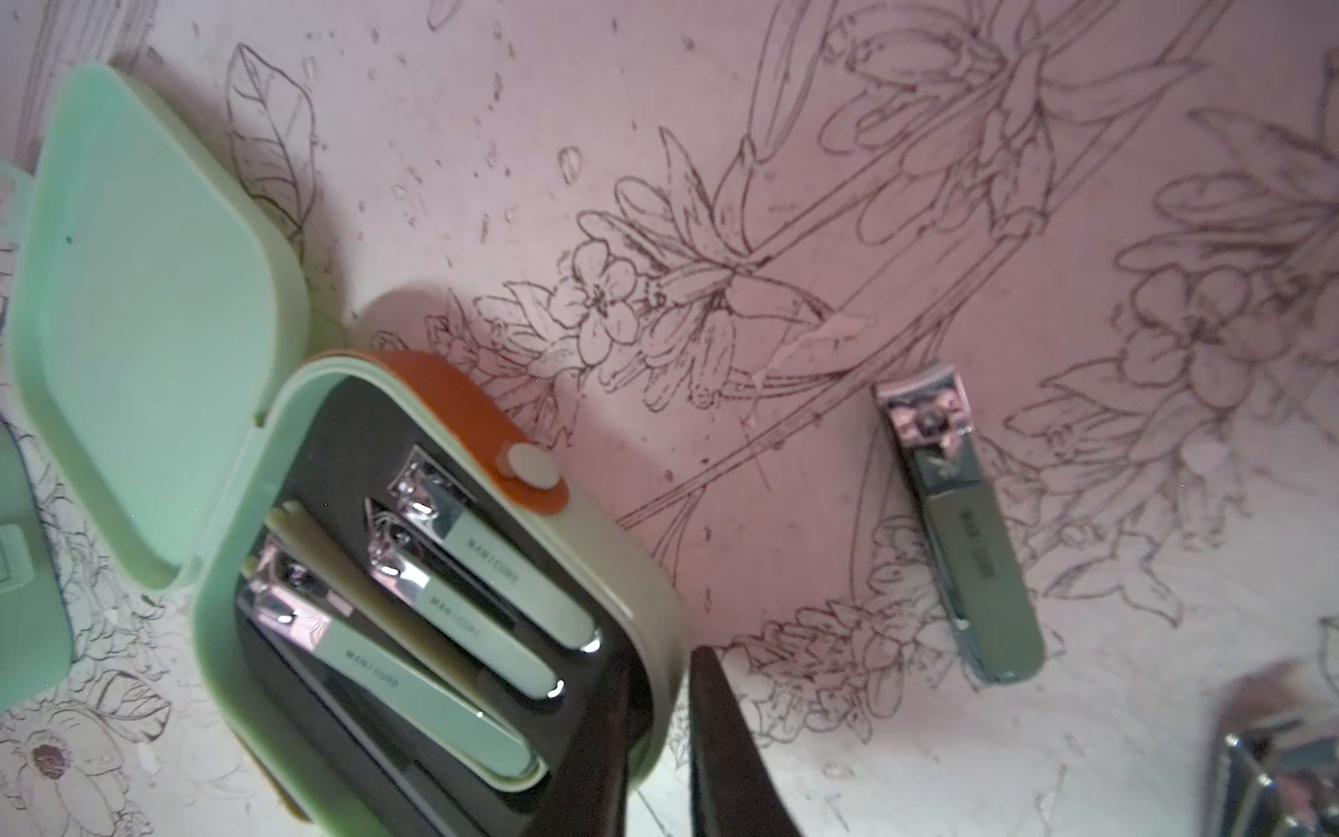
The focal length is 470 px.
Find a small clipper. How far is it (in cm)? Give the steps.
Position in the image: (923, 405)
Edges: (913, 377), (1015, 681)
Span in pixels = sqrt((1015 - 913)**2 + (681 - 377)**2) = 321 px
True span ~ 5.4 cm
Depth = focal length * true span / span in pixels = 470 * 5.4 / 321 = 7.9 cm
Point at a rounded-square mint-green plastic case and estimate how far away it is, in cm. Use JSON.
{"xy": [169, 390], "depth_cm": 13.3}
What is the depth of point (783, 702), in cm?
10.1
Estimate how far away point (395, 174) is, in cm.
10.9
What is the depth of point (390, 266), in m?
0.11
